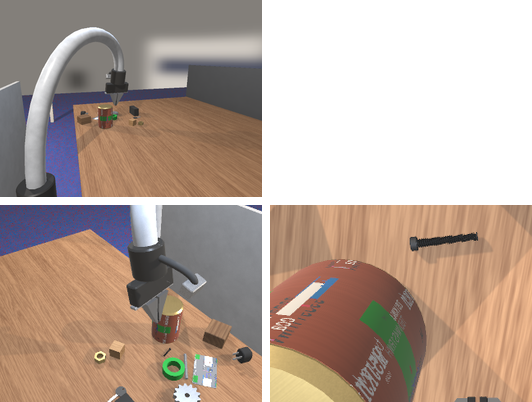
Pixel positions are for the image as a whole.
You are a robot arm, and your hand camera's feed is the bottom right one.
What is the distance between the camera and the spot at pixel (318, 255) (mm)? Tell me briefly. The distance between the lens and the spot at pixel (318, 255) is 246 millimetres.
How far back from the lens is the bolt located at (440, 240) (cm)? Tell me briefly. In camera coordinates, the bolt located at (440, 240) has a depth of 23.1 centimetres.
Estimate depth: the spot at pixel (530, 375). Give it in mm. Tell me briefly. From where the picture was taken, the spot at pixel (530, 375) is about 248 millimetres away.
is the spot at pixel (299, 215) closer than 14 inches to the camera Yes.
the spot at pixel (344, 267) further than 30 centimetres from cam No.
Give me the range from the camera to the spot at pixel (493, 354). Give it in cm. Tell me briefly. The distance between the lens and the spot at pixel (493, 354) is 24.8 centimetres.
